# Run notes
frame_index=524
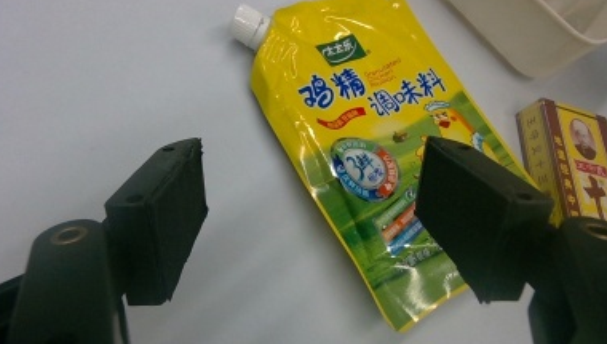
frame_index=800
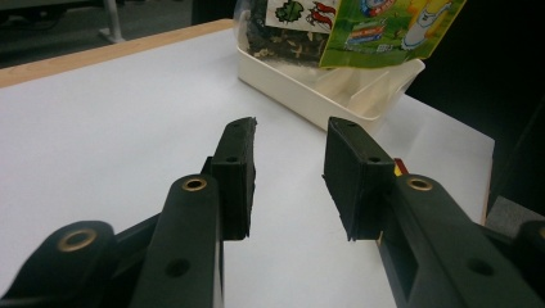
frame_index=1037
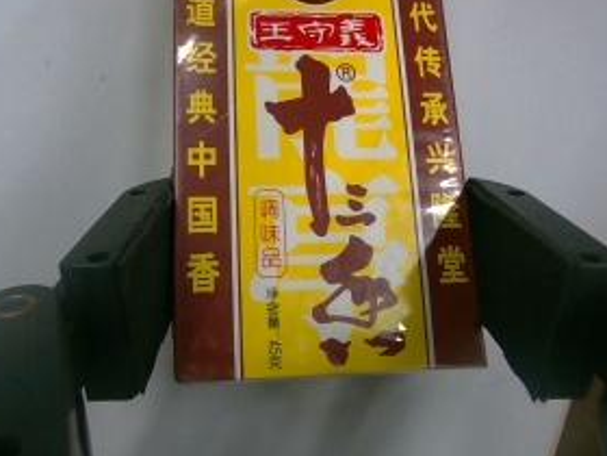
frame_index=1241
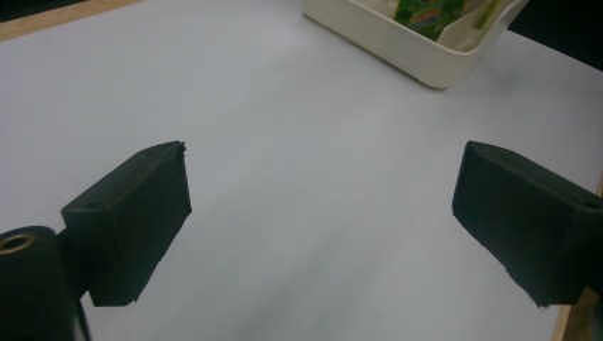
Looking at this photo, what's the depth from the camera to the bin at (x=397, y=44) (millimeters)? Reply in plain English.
Close to 324 millimeters.
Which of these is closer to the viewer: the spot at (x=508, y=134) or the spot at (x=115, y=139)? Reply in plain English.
The spot at (x=115, y=139) is closer.
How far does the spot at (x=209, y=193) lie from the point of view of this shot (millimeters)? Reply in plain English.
That's 226 millimeters.
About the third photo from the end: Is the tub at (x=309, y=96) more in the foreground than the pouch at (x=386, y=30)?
No.
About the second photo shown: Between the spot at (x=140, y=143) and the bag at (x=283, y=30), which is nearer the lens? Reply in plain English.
The spot at (x=140, y=143) is closer.
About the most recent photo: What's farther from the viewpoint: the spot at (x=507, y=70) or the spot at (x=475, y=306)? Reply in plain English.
The spot at (x=507, y=70) is further away.
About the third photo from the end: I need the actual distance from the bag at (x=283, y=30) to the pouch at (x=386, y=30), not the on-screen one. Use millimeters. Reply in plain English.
I'd say 152 millimeters.
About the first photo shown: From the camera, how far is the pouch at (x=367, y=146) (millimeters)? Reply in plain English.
Its depth is about 202 millimeters.
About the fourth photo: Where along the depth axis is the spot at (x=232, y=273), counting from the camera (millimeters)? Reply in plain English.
I'd say 193 millimeters.
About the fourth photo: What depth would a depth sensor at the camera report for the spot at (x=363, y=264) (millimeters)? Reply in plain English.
Its depth is about 207 millimeters.
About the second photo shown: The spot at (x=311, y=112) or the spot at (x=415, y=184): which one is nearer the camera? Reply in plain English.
The spot at (x=415, y=184) is nearer the lens.
